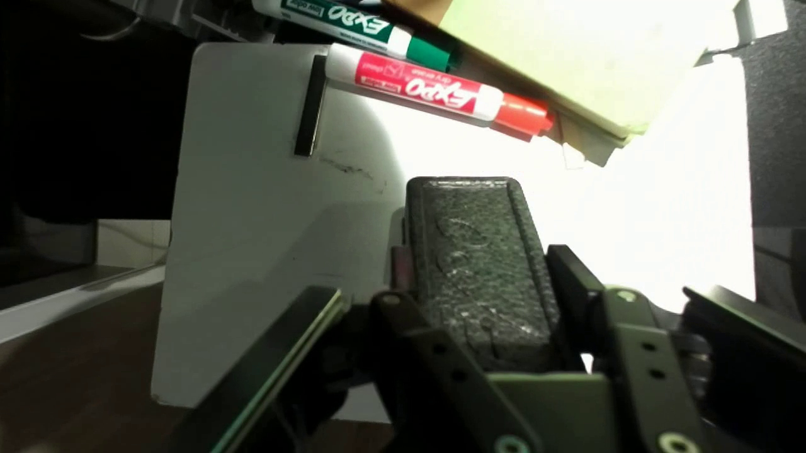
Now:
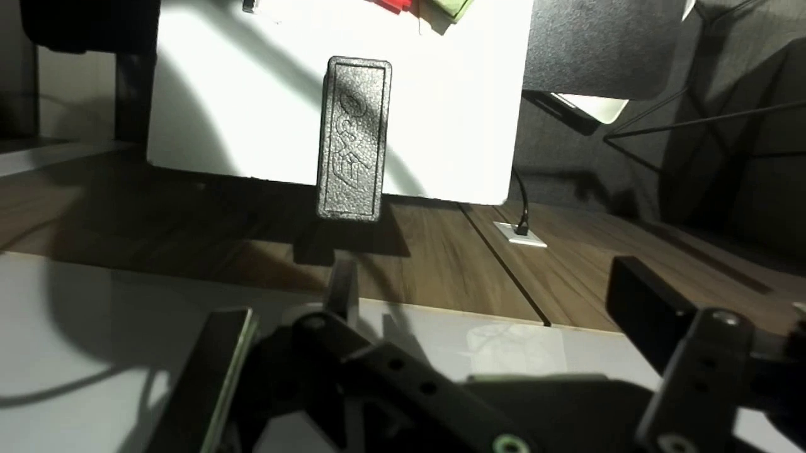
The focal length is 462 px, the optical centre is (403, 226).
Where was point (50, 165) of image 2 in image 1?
[94, 305]
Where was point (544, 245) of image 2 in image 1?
hidden
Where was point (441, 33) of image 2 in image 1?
[601, 163]
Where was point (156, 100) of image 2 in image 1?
[168, 291]
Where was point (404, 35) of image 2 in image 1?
[544, 167]
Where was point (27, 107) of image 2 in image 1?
[87, 237]
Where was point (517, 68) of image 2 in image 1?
[744, 210]
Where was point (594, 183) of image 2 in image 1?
hidden
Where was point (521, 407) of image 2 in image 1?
on the gripper
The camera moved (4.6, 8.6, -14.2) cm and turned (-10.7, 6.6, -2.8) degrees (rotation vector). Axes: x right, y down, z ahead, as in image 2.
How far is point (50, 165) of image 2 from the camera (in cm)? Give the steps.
Same point in image 1: (94, 305)
Lens distortion: small
Without the rotation = (94, 305) rotated by (10.7, -6.6, 2.8) degrees = (13, 203)
Shift in y = 203 - 165 = 38 px
Pixels from centre = 203 - 226 = -23 px
Depth = (focal length * move down - pixels from centre * move ahead) / shift = (462 * 8.6 - (-23) * (-14.2)) / 38 = (3973.2 - 326.6) / 38 = 3646.6 / 38 = 96.0 cm
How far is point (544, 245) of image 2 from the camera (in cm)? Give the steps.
Same point in image 1: hidden, so can't triangulate
Depth ~ 97.8 cm
